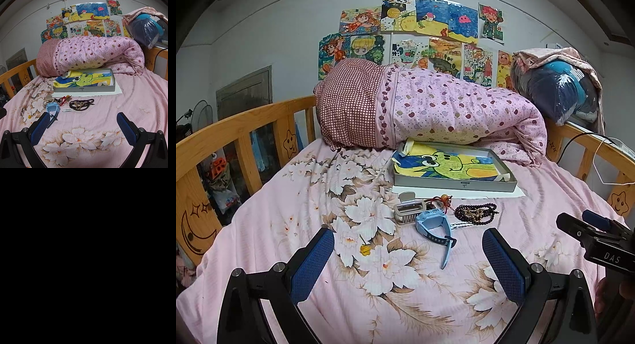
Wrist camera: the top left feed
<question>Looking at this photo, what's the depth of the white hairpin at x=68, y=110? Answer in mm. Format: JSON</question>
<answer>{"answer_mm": 309}</answer>
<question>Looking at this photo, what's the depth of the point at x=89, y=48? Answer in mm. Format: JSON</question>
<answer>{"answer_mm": 523}</answer>
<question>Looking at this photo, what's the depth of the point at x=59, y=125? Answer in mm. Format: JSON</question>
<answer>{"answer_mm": 241}</answer>
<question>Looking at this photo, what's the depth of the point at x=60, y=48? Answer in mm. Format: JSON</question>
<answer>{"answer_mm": 611}</answer>
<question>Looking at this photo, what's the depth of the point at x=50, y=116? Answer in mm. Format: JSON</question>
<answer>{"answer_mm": 275}</answer>
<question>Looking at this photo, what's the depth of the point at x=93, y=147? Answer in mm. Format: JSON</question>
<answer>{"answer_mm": 153}</answer>
